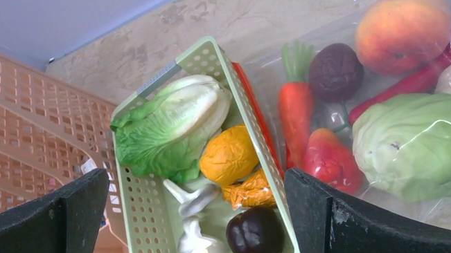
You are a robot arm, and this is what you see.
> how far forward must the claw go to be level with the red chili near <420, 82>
Approximately 5.4 inches.
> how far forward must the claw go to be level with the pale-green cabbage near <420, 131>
Approximately 2.3 inches.
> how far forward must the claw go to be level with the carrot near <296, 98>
Approximately 6.7 inches.
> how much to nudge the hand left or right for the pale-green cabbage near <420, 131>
6.4 inches to the right.
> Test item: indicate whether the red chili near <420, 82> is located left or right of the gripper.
That's right.
